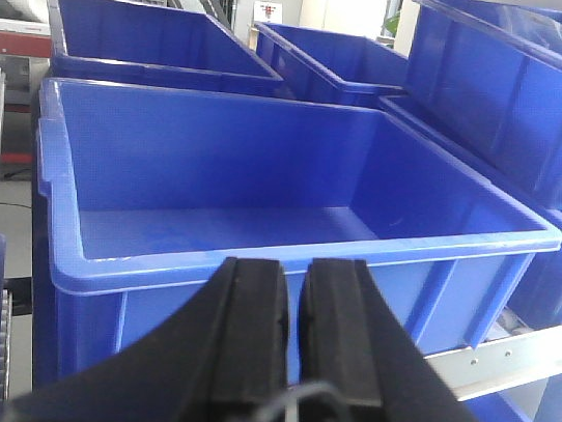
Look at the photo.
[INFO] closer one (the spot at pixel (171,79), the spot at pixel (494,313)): The spot at pixel (494,313)
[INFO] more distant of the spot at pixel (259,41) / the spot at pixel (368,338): The spot at pixel (259,41)
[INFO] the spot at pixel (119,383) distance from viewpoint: 0.07 metres
